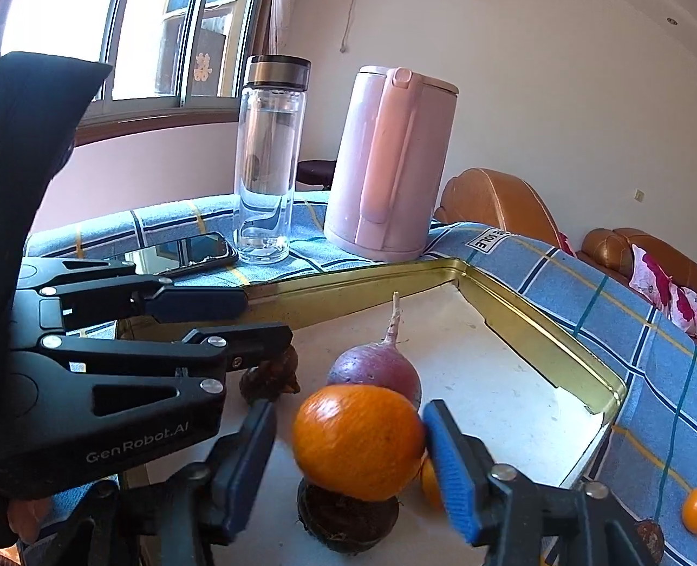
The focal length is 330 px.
Distance, point (386,480) to point (329,71)? Answer in metres. Leave out the unit. 2.56
How far away does point (531,68) sit from the point where this was shot? Answer in metres. Leave out the unit. 1.73
Need to know if point (226,175) is further from the camera than point (386,480). Yes or no? yes
